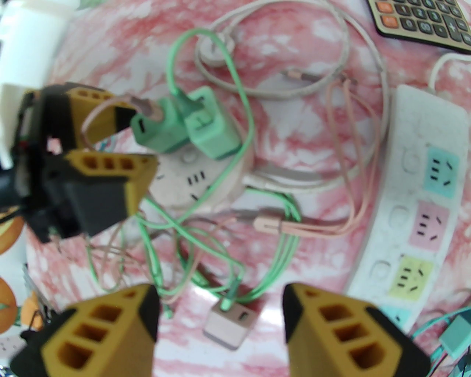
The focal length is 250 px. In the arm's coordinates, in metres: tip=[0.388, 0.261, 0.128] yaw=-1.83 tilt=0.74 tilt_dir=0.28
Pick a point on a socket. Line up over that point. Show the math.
Socket: pixel (414, 271)
Going straight down, the gripper lands at: (284, 252)
Error right in the image: about 0.113 m
Error up in the image: about -0.017 m
Image right, in the arm's axes = (cos(yaw), sin(yaw)) = (cos(-1.83), sin(-1.83)) = (-0.256, -0.967)
Image up, in the arm's axes = (-sin(yaw), cos(yaw)) = (0.967, -0.256)
Move = error right * image right + error up * image up = 0.113 * (-0.256, -0.967) + (-0.017) * (0.967, -0.256) = (-0.045, -0.105) m
Target = tip + move = (0.388, 0.261) + (-0.045, -0.105) = (0.343, 0.156) m
Length of the move = sqrt((-0.045)^2 + (-0.105)^2) = 0.114 m
Lined up to begin with (within 0.02 m)? 0.114 >= 0.02, so no
